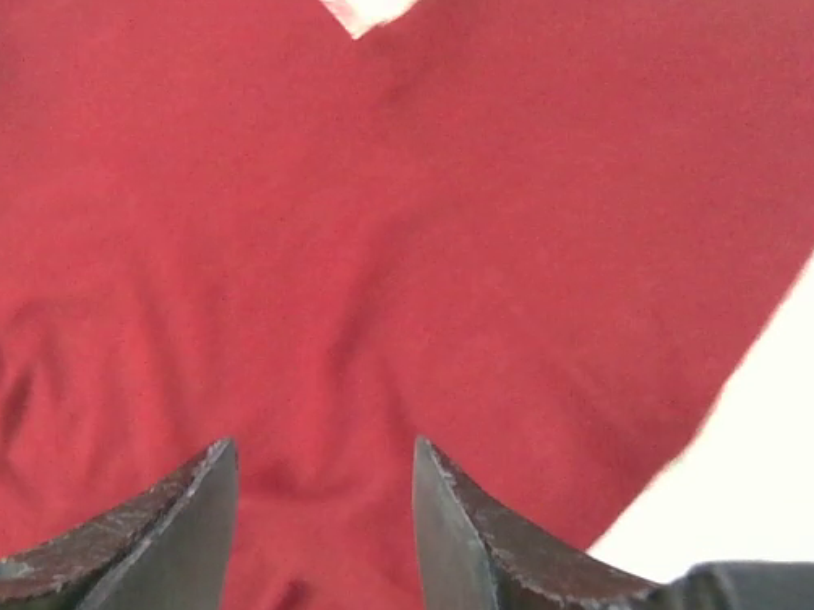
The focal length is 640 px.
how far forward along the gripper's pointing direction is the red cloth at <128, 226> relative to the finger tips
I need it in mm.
Approx. 185 millimetres.
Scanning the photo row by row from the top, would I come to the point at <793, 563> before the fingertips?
No.
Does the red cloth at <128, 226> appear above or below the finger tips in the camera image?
Above.
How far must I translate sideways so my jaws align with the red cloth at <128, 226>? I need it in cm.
Left by 10.7 centimetres.
